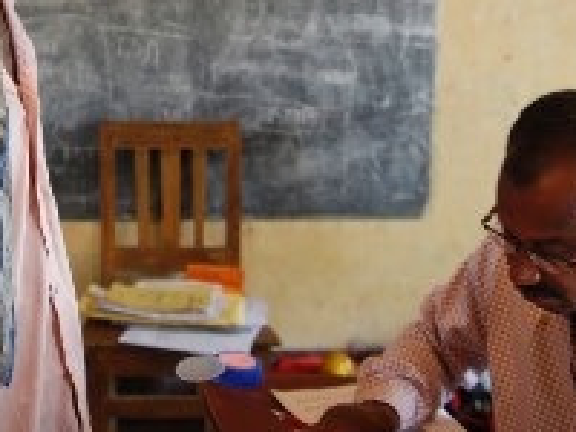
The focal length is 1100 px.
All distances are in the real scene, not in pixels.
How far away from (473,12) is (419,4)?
0.19 meters

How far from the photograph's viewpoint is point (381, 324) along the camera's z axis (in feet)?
12.9

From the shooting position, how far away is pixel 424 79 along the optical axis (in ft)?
12.5

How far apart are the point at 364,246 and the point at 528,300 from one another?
2411mm

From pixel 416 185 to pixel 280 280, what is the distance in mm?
554

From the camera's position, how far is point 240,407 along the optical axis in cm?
163

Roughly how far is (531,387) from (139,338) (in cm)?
141

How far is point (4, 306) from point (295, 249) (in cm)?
260

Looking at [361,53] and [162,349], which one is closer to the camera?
[162,349]

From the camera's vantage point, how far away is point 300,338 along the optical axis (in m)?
3.91

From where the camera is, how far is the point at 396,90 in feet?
12.4

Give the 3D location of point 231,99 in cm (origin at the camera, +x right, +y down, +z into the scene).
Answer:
(-19, -38, 366)

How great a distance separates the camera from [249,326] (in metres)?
2.85

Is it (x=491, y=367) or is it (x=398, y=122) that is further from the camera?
(x=398, y=122)

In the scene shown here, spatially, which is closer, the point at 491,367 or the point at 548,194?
the point at 548,194

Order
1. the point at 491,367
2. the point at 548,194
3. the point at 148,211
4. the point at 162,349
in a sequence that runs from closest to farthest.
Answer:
the point at 548,194, the point at 491,367, the point at 162,349, the point at 148,211

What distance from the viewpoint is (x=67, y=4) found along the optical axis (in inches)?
137

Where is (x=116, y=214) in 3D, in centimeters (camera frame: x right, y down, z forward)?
(-56, 0, 362)

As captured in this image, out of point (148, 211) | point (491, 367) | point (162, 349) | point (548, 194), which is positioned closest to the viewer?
point (548, 194)

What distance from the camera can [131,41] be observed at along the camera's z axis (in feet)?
11.6

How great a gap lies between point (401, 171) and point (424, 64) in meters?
0.36

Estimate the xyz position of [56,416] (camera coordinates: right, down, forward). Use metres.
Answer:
(-0.30, 0.26, 1.40)

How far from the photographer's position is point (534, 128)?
1.36 m
